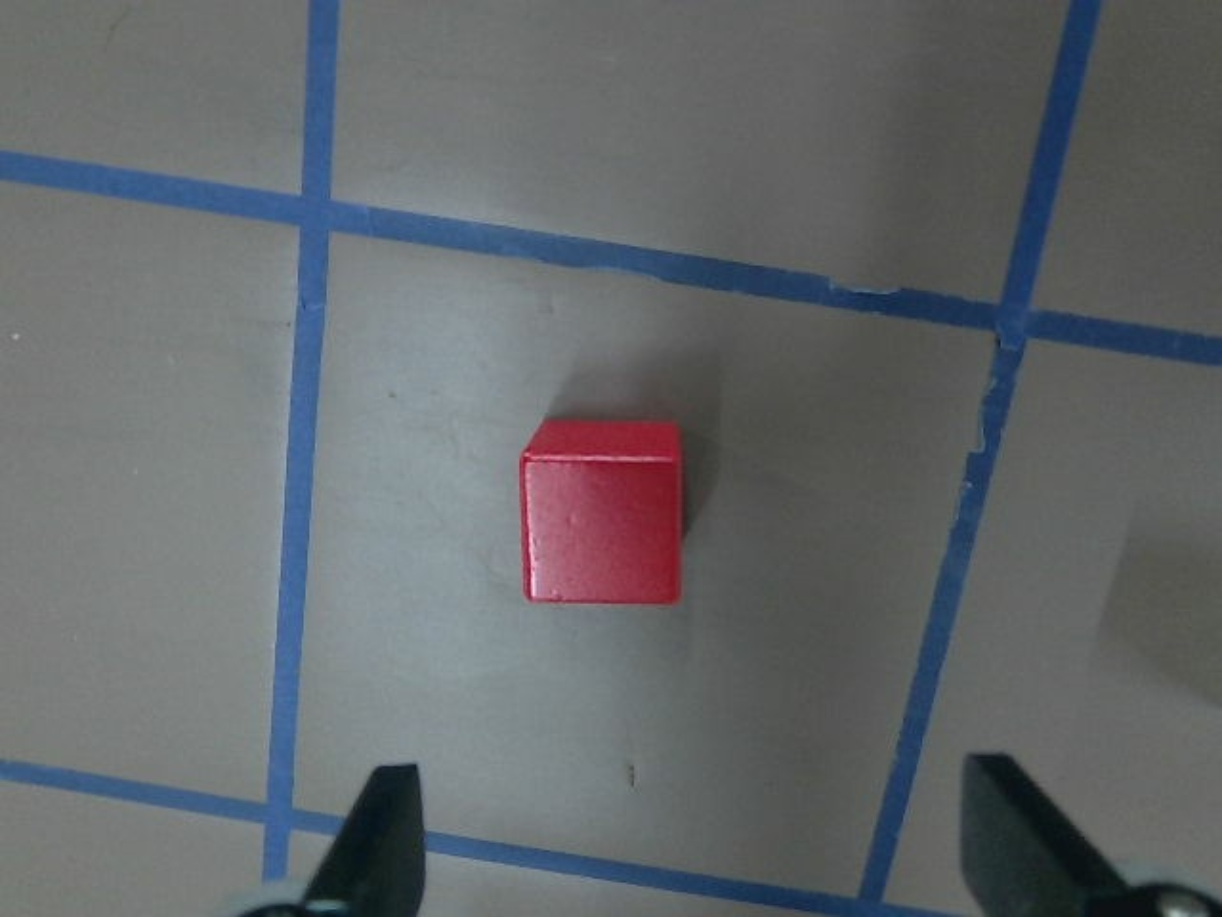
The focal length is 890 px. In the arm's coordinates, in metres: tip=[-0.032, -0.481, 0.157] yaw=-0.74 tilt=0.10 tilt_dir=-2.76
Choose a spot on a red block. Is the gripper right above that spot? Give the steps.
Red block: pixel (600, 478)
Spot straight below the gripper: (675, 573)
Offset right in the image: about -0.022 m
Offset up in the image: about 0.030 m
Image right, in the arm's axes = (cos(yaw), sin(yaw)) = (cos(-0.74), sin(-0.74)) = (0.738, -0.674)
Image up, in the arm's axes = (-sin(yaw), cos(yaw)) = (0.674, 0.738)
Move = offset right * image right + offset up * image up = -0.022 * (0.738, -0.674) + 0.030 * (0.674, 0.738) = (0.004, 0.037) m
New position = tip + move = (-0.032, -0.481) + (0.004, 0.037) = (-0.028, -0.444) m
Length of the move = sqrt(0.004^2 + 0.037^2) = 0.037 m
Lined up (within 0.02 m)? 0.037 >= 0.02, so no
